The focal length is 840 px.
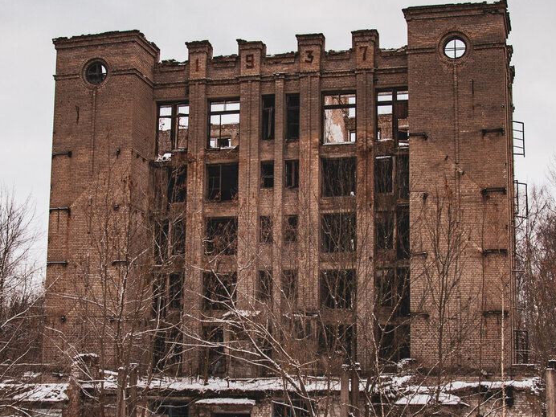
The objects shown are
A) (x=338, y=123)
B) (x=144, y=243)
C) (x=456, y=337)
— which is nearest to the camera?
(x=456, y=337)

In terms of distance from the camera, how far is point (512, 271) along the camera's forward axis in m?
32.5

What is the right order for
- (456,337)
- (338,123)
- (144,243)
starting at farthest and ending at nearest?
(338,123) > (144,243) > (456,337)

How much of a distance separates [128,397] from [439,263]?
1130 centimetres

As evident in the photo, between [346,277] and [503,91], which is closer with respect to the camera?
[346,277]

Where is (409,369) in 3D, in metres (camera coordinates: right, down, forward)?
(4.83, 5.91, 30.43)

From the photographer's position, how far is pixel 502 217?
31752 millimetres

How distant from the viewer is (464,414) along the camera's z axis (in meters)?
28.5

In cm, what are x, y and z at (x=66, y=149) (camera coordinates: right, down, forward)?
(-914, -252, 3645)

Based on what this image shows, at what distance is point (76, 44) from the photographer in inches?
1477

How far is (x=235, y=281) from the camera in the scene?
1396 inches

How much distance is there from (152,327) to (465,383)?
39.6 ft

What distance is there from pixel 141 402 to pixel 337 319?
8.18 m

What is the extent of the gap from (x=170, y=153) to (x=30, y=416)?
544 inches

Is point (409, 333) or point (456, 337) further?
point (409, 333)

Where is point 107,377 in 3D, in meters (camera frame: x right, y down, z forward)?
(-6.35, 6.27, 30.85)

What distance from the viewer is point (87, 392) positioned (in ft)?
100

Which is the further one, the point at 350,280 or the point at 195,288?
the point at 195,288

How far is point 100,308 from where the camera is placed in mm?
29306

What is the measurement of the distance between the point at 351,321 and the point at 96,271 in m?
10.7

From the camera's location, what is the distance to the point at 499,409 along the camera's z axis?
2832 cm

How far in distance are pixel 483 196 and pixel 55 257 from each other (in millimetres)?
17873

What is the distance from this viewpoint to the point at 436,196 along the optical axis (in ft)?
102
